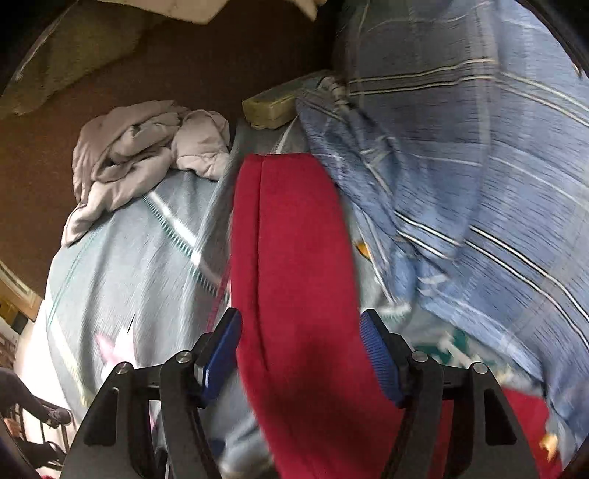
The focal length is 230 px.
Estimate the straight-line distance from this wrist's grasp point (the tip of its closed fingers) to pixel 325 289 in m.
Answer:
0.04

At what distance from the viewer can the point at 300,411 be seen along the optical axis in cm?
11.8

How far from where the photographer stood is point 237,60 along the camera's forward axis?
200 millimetres

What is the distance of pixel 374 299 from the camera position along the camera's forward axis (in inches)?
7.32

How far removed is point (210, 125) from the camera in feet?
0.64

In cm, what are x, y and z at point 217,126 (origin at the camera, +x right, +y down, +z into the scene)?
(-8.5, -12.5, 20.0)

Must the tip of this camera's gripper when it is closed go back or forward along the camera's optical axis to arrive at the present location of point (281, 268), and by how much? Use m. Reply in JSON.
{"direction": "forward", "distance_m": 0.038}

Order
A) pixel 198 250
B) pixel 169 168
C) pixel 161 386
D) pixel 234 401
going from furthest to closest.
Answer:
pixel 169 168 > pixel 198 250 > pixel 234 401 > pixel 161 386

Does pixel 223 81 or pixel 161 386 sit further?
pixel 223 81

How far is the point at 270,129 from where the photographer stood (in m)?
0.24

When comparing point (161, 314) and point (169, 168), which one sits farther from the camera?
point (169, 168)

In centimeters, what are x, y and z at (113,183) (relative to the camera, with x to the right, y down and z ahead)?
(-19.3, -6.6, 16.9)

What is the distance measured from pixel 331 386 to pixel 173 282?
0.451 feet

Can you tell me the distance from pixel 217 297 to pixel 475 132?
0.23 m

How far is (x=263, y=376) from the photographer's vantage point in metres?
0.14

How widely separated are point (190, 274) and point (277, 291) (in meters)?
0.07

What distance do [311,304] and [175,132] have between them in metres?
0.22

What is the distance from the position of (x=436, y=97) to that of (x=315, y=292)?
17.8 cm

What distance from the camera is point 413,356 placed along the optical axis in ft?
0.23

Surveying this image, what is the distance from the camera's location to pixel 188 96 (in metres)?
0.20

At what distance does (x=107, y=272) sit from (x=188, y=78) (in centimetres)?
22.9

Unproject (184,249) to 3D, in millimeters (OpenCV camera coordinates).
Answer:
(-89, 2, 162)

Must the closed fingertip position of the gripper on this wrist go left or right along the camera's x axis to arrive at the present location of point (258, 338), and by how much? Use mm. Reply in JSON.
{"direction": "left", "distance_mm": 29}

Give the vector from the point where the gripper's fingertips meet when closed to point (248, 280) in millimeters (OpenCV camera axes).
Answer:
(-38, -12, 31)

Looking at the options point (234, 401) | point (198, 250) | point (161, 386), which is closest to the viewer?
point (161, 386)

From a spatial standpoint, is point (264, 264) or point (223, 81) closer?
point (264, 264)

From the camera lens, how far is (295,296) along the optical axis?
162 mm
